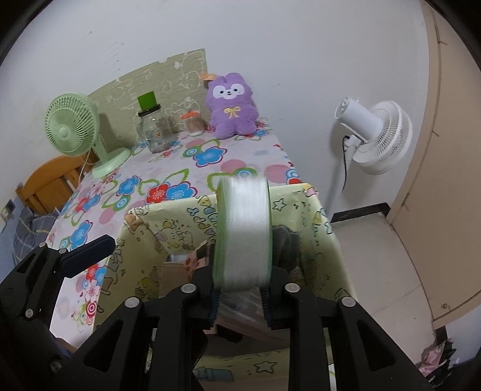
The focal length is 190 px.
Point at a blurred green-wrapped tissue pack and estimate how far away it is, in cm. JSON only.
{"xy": [243, 229], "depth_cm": 7.5}
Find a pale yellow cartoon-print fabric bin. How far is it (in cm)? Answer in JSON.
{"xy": [327, 240], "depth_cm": 12.9}
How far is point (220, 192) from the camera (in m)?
0.085
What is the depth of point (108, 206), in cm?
36.4
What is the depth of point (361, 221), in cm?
107.2
